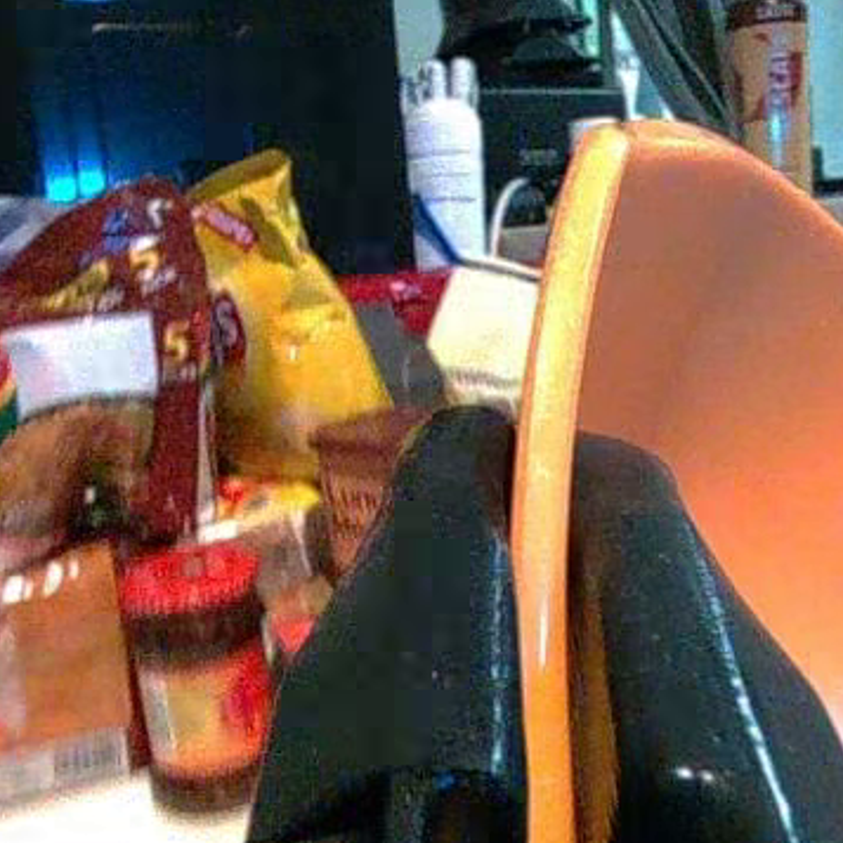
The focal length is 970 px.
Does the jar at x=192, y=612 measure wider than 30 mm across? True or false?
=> True
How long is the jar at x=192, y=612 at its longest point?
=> Around 116 mm long.
